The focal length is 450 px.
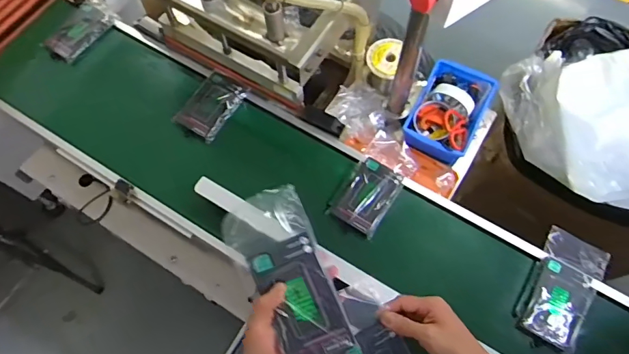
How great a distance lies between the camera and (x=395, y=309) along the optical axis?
53.4cm

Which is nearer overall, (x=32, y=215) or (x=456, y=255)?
(x=456, y=255)

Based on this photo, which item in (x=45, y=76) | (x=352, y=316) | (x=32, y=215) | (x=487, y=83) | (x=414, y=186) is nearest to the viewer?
(x=352, y=316)

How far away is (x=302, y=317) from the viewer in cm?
48.6

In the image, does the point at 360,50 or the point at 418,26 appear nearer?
the point at 418,26

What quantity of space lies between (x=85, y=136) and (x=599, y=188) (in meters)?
1.235

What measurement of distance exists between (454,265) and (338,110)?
1.307 feet

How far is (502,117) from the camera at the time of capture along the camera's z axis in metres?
1.125

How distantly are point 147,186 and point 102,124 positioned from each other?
187 mm

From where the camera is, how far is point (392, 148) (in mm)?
866

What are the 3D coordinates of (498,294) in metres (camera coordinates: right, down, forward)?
(0.303, 0.192, 0.733)

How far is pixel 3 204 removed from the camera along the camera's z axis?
146.8cm

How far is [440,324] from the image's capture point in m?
0.502

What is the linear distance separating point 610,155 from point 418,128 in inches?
16.02

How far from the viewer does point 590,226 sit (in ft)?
3.332

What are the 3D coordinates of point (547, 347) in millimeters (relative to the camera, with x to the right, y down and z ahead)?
(359, 263, 688)

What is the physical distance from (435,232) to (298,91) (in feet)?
1.164

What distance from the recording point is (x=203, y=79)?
914 mm

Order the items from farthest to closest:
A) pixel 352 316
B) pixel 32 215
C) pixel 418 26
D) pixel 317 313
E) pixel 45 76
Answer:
pixel 32 215
pixel 45 76
pixel 418 26
pixel 352 316
pixel 317 313

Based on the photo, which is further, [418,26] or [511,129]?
[511,129]

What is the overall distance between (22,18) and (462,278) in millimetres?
1077

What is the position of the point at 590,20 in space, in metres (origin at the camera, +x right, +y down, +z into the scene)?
(0.727, -0.411, 1.188)

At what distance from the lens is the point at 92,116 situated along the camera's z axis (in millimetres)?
1101
